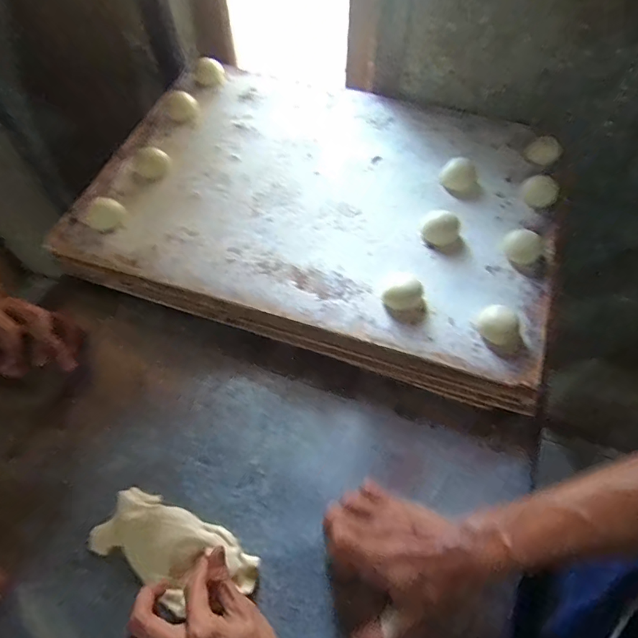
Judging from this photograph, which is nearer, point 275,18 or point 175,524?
point 175,524

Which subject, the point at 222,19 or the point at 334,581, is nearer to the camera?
the point at 334,581

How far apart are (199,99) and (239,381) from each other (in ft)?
1.549

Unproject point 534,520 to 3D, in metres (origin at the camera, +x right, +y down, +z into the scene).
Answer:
(0.178, 0.166, 0.373)

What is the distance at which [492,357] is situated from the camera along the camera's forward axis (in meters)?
0.478

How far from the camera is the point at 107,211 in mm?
582

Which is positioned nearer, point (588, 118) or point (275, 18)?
point (588, 118)

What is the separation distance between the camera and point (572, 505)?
14.24 inches

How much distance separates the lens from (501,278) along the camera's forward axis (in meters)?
0.530

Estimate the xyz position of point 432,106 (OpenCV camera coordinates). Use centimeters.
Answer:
(17.7, -33.2, 70.3)

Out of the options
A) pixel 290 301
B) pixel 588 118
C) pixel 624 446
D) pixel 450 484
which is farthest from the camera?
pixel 624 446

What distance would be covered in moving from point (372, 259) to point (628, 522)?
0.348 metres

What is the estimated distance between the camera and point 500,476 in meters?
0.460

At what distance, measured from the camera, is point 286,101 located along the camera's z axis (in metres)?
0.724

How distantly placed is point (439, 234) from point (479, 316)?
120mm

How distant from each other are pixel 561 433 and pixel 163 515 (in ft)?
3.909

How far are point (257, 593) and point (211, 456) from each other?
13.9 cm

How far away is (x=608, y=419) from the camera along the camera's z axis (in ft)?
3.843

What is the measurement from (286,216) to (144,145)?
26.6 centimetres

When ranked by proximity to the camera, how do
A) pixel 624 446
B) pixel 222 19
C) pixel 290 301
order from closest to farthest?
pixel 290 301 → pixel 222 19 → pixel 624 446

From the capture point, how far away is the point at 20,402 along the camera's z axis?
526 millimetres

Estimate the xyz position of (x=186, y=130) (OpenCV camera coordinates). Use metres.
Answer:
(-0.197, -0.280, 0.670)

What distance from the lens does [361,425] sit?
497mm
